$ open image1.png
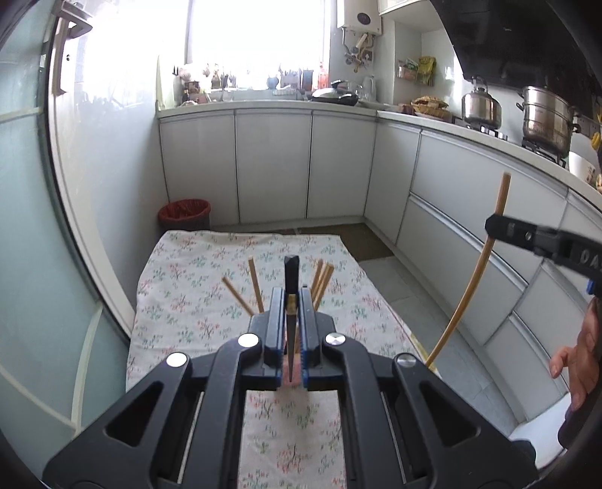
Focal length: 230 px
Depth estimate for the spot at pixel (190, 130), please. 97.2 centimetres
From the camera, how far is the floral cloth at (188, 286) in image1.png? 55.2 centimetres
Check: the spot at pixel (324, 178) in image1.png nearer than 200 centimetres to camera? Yep
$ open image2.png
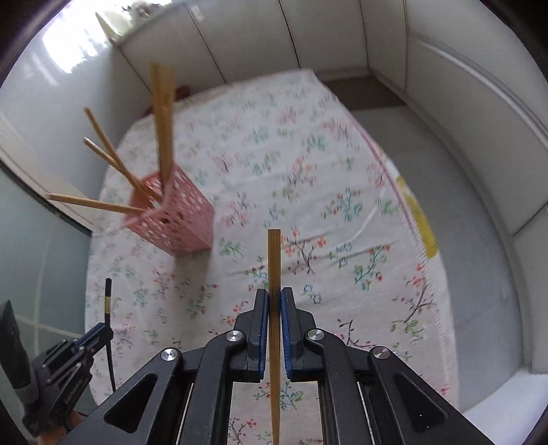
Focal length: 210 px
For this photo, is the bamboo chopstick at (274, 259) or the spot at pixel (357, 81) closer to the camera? The bamboo chopstick at (274, 259)
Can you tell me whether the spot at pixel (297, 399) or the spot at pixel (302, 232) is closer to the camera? The spot at pixel (297, 399)
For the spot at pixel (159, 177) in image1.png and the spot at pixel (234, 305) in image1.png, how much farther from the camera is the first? 46.6 centimetres
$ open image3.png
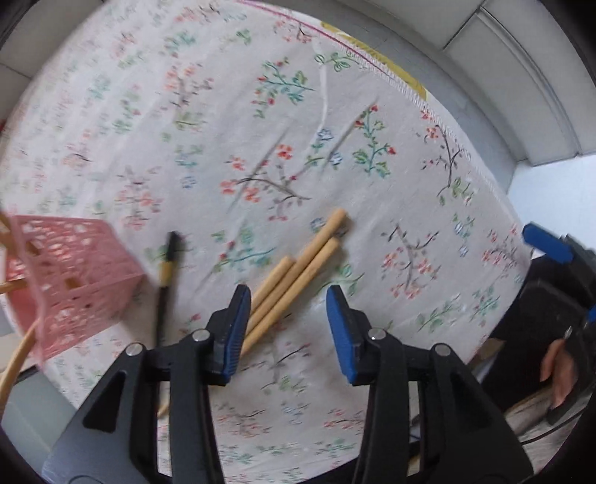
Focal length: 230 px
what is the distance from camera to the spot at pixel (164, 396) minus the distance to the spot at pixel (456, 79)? -21.3 centimetres
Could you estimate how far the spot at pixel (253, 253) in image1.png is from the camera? 69.1 centimetres
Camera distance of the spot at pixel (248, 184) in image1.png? 119.7 centimetres
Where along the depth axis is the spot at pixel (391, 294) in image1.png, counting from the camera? 98.0 centimetres
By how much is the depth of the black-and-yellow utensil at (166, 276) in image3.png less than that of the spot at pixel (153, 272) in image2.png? 11.2 centimetres
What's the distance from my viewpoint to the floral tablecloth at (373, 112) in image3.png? 14.6 centimetres
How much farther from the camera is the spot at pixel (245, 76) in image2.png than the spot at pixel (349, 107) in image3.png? 70.6 centimetres
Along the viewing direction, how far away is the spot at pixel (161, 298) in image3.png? 16.1 centimetres
